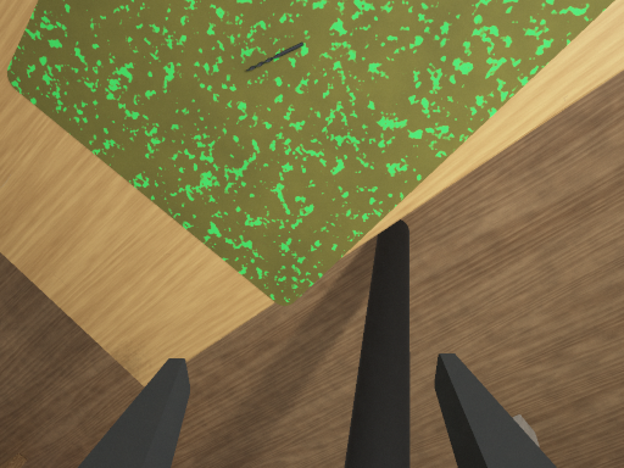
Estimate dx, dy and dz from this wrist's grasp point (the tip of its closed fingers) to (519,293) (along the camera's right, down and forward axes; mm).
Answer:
(608, 130, 1228)

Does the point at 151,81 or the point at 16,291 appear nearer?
the point at 151,81

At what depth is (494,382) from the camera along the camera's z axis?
59.83 inches

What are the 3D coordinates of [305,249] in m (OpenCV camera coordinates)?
(-0.006, 0.015, 0.448)

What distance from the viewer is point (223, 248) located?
1.524 feet

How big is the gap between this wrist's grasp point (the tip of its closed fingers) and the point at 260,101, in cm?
29.8

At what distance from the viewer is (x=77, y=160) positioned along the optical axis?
455mm

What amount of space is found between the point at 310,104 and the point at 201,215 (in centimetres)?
15.2

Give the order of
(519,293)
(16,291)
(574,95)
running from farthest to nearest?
1. (16,291)
2. (519,293)
3. (574,95)

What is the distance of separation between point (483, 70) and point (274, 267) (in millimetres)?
253

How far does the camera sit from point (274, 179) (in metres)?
0.42

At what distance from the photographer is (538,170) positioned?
4.009 ft

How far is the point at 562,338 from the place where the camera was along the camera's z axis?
140.9 cm

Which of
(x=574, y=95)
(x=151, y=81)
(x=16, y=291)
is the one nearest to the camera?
(x=574, y=95)

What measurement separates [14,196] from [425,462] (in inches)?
66.06

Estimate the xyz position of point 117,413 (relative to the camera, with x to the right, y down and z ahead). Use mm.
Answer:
(-796, 736, 1923)

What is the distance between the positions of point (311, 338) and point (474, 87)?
1312mm

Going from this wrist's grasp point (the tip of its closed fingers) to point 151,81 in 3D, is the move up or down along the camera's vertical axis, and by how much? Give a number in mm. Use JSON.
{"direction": "up", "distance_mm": 175}

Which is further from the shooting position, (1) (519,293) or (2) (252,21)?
(1) (519,293)

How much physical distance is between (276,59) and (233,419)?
169.3cm

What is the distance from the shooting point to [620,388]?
144.3 cm

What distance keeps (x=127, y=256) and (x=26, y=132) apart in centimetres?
15.2

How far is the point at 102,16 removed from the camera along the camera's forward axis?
392 mm

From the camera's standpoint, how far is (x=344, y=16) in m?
0.36

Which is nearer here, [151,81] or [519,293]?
[151,81]

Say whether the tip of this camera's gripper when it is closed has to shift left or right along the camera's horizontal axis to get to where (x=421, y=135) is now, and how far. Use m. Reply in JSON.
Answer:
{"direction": "right", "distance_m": 0.089}

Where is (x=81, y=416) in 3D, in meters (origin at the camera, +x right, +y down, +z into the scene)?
(-0.970, 0.765, 1.973)
